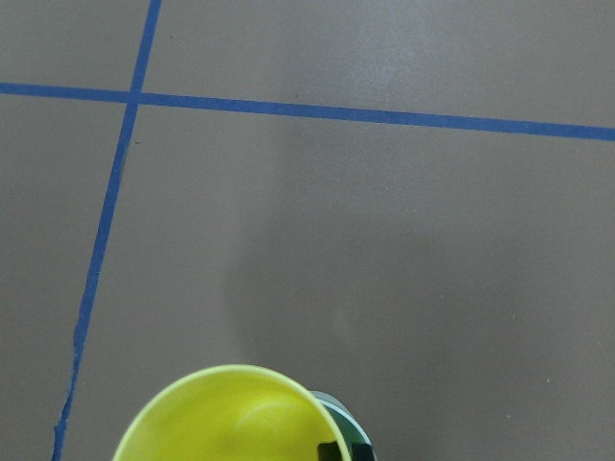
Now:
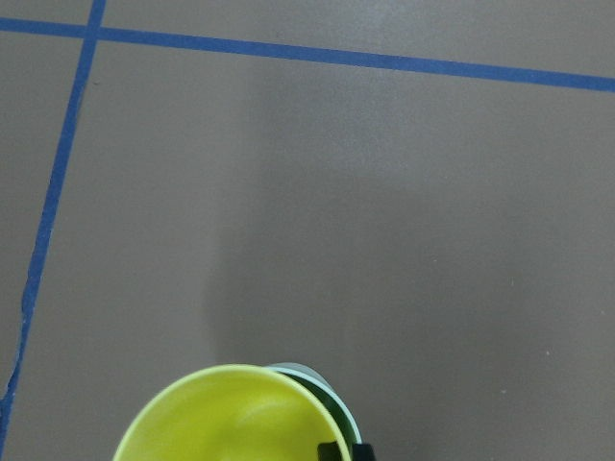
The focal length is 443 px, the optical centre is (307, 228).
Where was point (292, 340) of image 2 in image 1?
[314, 370]
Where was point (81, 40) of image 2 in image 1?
[124, 105]
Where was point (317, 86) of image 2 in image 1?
[332, 141]
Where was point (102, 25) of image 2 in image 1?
[142, 91]
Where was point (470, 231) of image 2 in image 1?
[473, 270]
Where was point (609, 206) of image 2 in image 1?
[601, 245]
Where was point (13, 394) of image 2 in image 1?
[67, 420]
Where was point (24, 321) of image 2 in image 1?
[76, 354]
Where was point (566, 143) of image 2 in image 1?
[559, 187]
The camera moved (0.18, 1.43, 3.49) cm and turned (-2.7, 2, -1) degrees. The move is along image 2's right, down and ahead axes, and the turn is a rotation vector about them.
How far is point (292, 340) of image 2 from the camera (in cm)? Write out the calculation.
Same point in image 1: (314, 370)
Lens distortion: small
With the camera's turn undone = (314, 370) rotated by (2.7, -2, 1) degrees = (296, 347)
Parallax in y = 347 − 340 = 7 px, too small to triangulate
Depth by eye ≈ 28.1 cm
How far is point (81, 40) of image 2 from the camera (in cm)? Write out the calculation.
Same point in image 1: (124, 105)
Lens distortion: small
With the camera's turn undone = (124, 105) rotated by (2.7, -2, 1) degrees = (105, 77)
Parallax in y = 77 − 40 = 37 px
Pixels from centre = 77 − 228 = -151 px
Depth = (focal length × move down − pixels from centre × move ahead) ÷ parallax = (443 × 1.43 − (-151) × 3.49) ÷ 37 = (633.49 − (-526.99)) ÷ 37 = 1160.48 ÷ 37 = 31.4 cm
